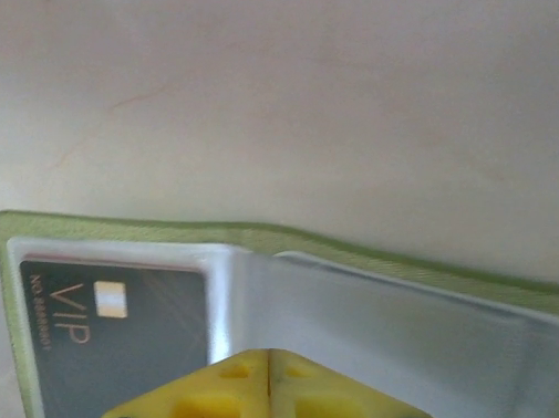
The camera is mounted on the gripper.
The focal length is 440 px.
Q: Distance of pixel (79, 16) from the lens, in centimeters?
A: The depth is 13.8 centimetres.
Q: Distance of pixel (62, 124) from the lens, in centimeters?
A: The depth is 15.6 centimetres.
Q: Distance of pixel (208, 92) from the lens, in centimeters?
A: The depth is 12.1 centimetres.
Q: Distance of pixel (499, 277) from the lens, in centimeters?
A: The depth is 9.5 centimetres.
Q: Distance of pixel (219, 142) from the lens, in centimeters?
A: The depth is 12.3 centimetres.
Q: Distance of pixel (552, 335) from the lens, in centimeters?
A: The depth is 9.2 centimetres.
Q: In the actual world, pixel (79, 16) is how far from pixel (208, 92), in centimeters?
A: That's roughly 5.7 centimetres.
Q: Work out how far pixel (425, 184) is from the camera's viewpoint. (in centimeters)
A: Roughly 9.8 centimetres.
